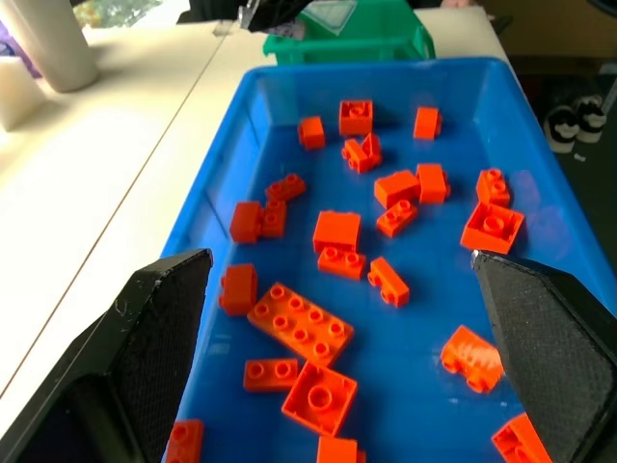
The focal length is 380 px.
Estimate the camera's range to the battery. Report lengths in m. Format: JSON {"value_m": null}
Give me the range from the camera to the green bin. Report lengths in m. Format: JSON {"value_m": 0.331}
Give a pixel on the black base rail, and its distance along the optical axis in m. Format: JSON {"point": null, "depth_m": null}
